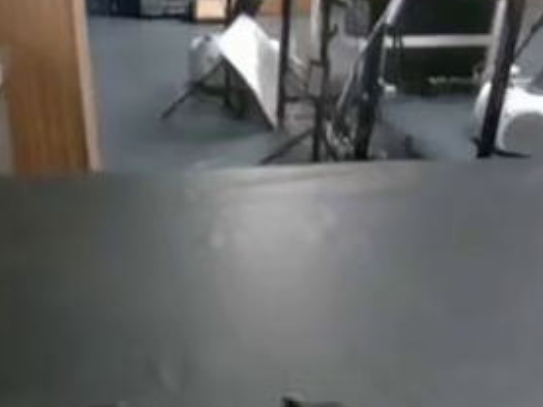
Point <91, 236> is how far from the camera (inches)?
approximately 17.5 in
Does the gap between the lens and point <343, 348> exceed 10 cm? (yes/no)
yes
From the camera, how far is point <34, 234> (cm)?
approximately 44.0 cm
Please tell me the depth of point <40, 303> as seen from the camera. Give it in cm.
approximately 36.5 cm
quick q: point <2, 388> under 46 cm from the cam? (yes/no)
yes
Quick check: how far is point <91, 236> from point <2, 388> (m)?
approximately 0.161 m
